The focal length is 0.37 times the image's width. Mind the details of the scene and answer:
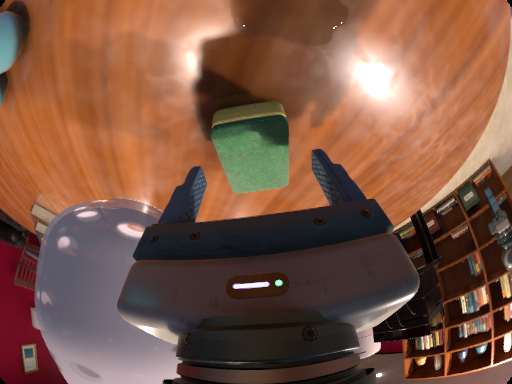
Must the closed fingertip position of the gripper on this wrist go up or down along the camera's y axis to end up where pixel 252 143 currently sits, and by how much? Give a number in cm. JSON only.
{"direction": "up", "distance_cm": 2.0}

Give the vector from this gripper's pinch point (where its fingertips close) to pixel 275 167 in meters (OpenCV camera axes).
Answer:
(0.018, -0.003, 0.025)

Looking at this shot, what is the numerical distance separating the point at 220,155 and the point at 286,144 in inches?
2.36

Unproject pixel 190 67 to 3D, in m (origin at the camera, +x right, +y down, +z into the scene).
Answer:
(-0.053, -0.100, 0.124)

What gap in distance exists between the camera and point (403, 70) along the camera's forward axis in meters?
0.121

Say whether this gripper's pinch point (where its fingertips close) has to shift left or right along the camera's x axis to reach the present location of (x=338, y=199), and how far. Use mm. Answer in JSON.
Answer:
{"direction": "right", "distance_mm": 47}

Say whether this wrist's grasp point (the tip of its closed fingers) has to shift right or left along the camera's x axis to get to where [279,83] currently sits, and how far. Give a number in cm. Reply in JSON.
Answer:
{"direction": "right", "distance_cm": 1.9}

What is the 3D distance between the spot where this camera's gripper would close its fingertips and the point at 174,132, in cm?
9.4

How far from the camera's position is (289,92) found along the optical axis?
0.152 meters

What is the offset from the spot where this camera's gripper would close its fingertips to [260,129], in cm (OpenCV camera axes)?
(0.3, -2.9, -1.5)

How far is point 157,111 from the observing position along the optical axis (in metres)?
0.153

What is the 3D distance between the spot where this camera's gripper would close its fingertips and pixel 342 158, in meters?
0.132

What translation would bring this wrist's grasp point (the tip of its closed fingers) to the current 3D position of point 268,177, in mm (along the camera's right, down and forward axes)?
(12, 6, 37)

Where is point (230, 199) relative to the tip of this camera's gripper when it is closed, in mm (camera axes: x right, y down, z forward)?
(-40, 33, 126)

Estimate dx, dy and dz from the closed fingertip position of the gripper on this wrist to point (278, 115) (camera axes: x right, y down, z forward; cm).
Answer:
(1.7, -3.9, -2.0)

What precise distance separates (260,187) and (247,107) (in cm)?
9.1

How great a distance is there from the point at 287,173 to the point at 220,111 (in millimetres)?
92

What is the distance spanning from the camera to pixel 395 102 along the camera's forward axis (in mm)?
154

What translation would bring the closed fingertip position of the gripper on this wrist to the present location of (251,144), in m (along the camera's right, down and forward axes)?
(-0.005, -0.019, -0.002)

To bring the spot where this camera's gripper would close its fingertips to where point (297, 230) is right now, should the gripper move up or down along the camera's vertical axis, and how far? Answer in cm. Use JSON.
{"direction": "down", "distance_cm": 3.6}
